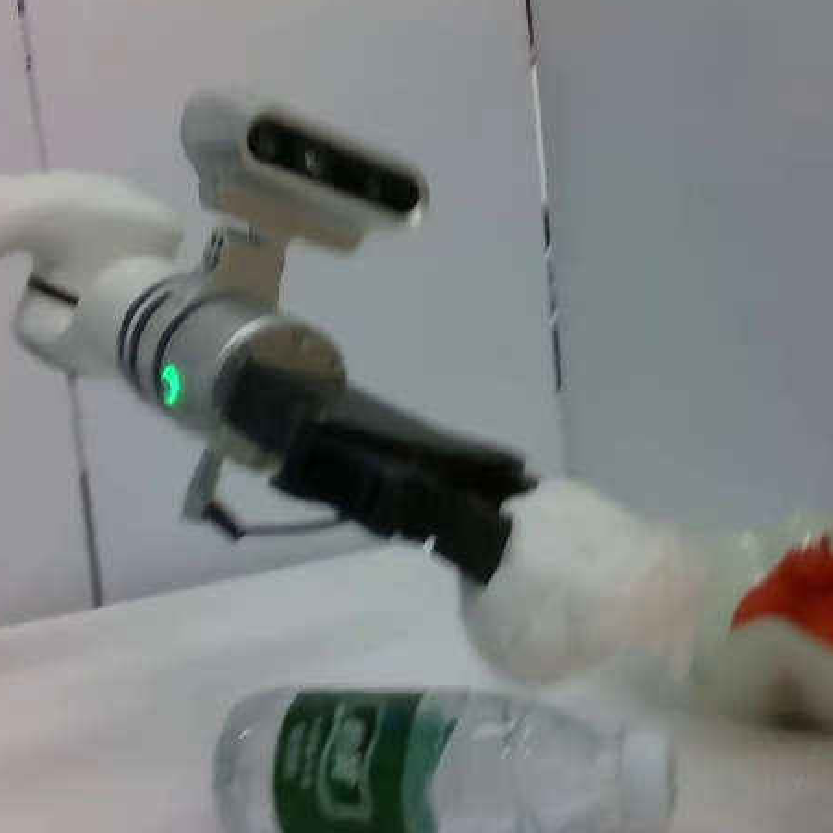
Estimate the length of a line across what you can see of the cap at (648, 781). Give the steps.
True span ≈ 2.0 cm
Edges: (619, 781), (675, 781)
Span in the image = 675 − 619 = 56 px
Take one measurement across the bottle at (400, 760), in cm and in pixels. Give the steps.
True span ≈ 17.5 cm
Edges: (217, 760), (673, 760)
Span in the image = 673 − 217 = 456 px
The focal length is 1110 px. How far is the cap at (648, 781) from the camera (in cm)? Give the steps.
Depth = focal length × true span ÷ span in the image = 1110 × 2.0 ÷ 56 = 39.6 cm
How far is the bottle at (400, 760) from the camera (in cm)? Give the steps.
Depth = focal length × true span ÷ span in the image = 1110 × 17.5 ÷ 456 = 42.6 cm
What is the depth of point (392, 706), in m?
0.43
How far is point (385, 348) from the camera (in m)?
0.94
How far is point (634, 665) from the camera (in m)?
0.63
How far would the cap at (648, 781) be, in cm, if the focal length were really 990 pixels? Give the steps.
Depth = focal length × true span ÷ span in the image = 990 × 2.0 ÷ 56 = 35.4 cm
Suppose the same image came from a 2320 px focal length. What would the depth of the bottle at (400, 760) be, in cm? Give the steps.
Depth = focal length × true span ÷ span in the image = 2320 × 17.5 ÷ 456 = 89.0 cm
